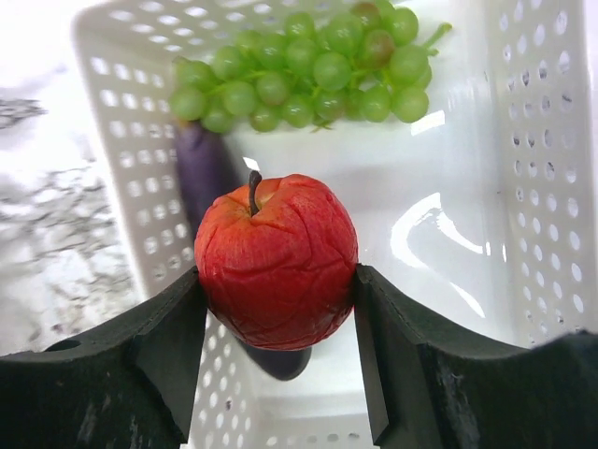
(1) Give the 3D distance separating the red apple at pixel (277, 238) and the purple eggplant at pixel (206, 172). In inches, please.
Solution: 4.2 inches
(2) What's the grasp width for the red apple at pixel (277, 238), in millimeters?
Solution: 58 millimeters
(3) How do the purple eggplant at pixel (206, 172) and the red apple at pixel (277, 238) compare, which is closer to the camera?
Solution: The red apple
